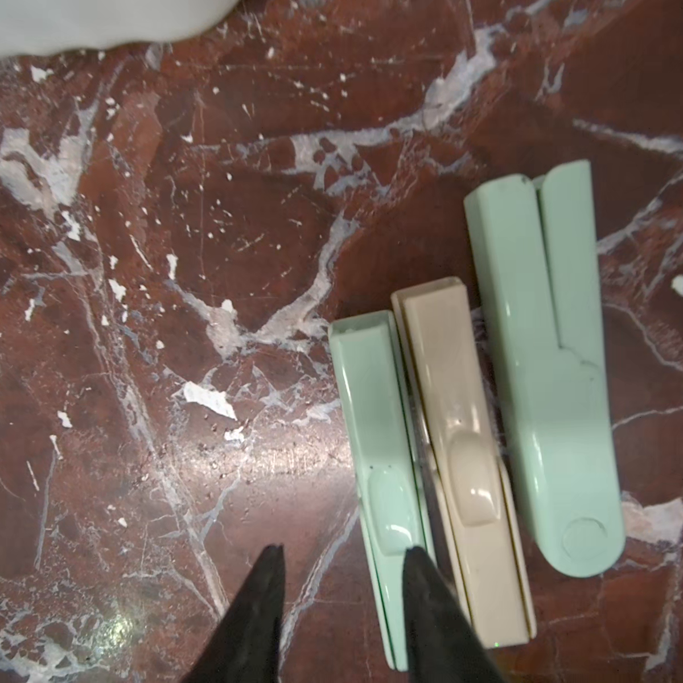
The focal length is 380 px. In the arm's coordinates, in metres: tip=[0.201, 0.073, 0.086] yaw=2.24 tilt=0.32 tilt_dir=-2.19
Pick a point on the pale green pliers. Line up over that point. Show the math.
Pale green pliers: pixel (383, 442)
Going straight down, the gripper lands at: (354, 467)
Offset right in the picture ≈ 0.010 m
Offset up in the picture ≈ 0.010 m
Picture right, in the arm's axes = (cos(yaw), sin(yaw)) = (cos(2.24), sin(2.24)) = (-0.620, 0.784)
Picture up, in the arm's axes = (-sin(yaw), cos(yaw)) = (-0.784, -0.620)
Move = offset right · picture right + offset up · picture up = 0.010 · (-0.620, 0.784) + 0.010 · (-0.784, -0.620) = (-0.014, 0.002) m
Goal = tip + move = (0.201, 0.073) + (-0.014, 0.002) = (0.187, 0.075) m
Length of the move = √((-0.014)² + 0.002²) = 0.014 m
Lined up before moving (within 0.02 m)? 0.014 < 0.02, so yes
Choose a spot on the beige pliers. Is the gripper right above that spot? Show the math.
Beige pliers: pixel (461, 442)
Going straight down, the gripper lands at: (354, 467)
Offset right in the picture ≈ 0.039 m
Offset up in the picture ≈ 0.010 m
Picture right, in the arm's axes = (cos(yaw), sin(yaw)) = (cos(2.24), sin(2.24)) = (-0.620, 0.784)
Picture up, in the arm's axes = (-sin(yaw), cos(yaw)) = (-0.784, -0.620)
Move = offset right · picture right + offset up · picture up = 0.039 · (-0.620, 0.784) + 0.010 · (-0.784, -0.620) = (-0.032, 0.024) m
Goal = tip + move = (0.201, 0.073) + (-0.032, 0.024) = (0.169, 0.097) m
Length of the move = √((-0.032)² + 0.024²) = 0.040 m
Lined up (within 0.02 m)? 0.040 ≥ 0.02, so no
